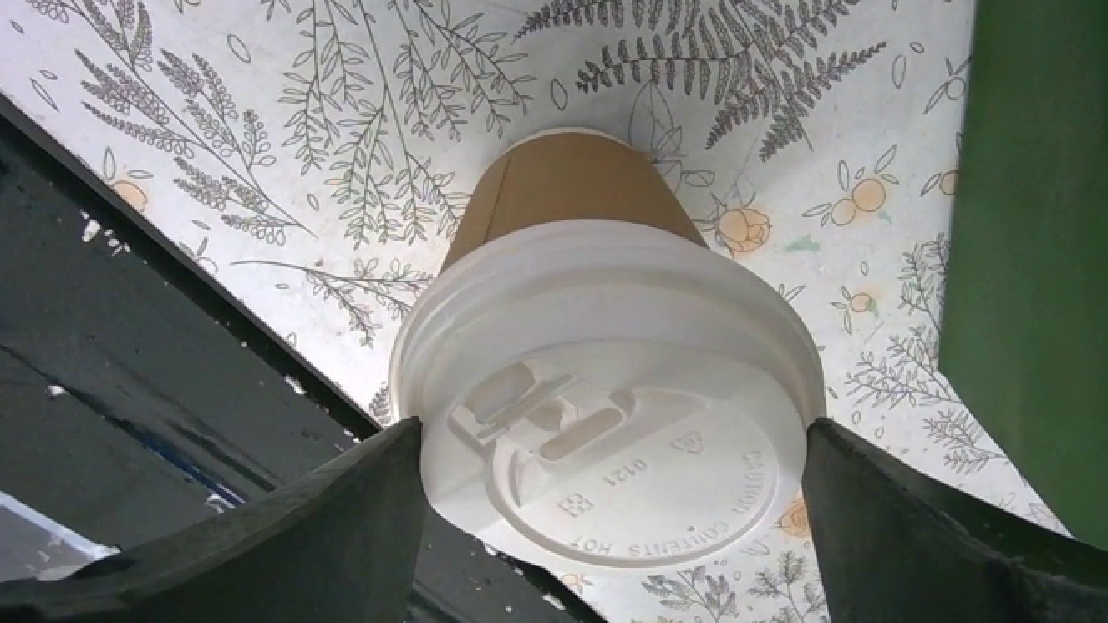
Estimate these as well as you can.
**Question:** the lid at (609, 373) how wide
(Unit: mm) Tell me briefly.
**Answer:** The lid at (609, 373) has a width of 87 mm.

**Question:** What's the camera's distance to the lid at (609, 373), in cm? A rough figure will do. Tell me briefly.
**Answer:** Looking through the camera, the lid at (609, 373) is about 13 cm away.

